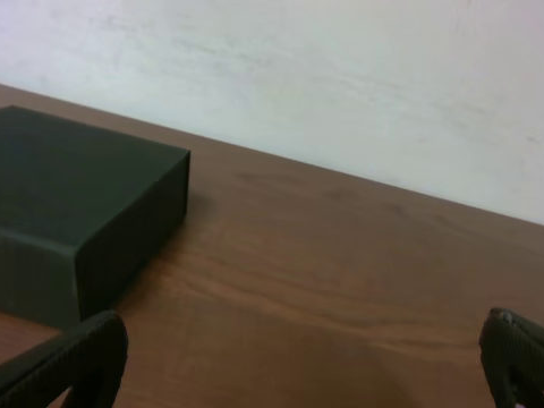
* **depth difference (the surface at (234, 236) farther than the surface at (408, 375)):** 12.2 centimetres
* **camera-to-surface at (470, 65) distance:** 50.0 centimetres
* **which nearer the surface at (50, 127) vs the surface at (365, 170):** the surface at (50, 127)
* **true distance the surface at (302, 176) to the surface at (408, 375):** 34.4 centimetres
